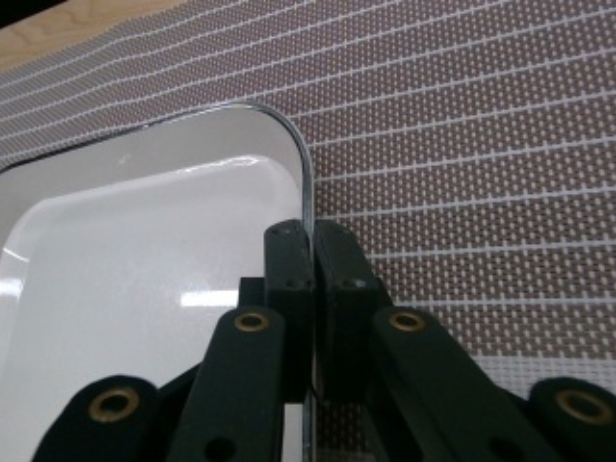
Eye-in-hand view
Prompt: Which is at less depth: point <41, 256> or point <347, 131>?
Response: point <347, 131>

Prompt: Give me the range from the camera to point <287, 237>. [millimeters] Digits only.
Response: 91

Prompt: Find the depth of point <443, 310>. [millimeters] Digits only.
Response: 104

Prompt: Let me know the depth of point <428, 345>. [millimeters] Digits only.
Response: 65

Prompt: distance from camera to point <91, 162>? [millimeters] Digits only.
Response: 146

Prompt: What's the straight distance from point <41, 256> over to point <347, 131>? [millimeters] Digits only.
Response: 128

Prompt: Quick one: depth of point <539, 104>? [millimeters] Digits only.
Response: 114

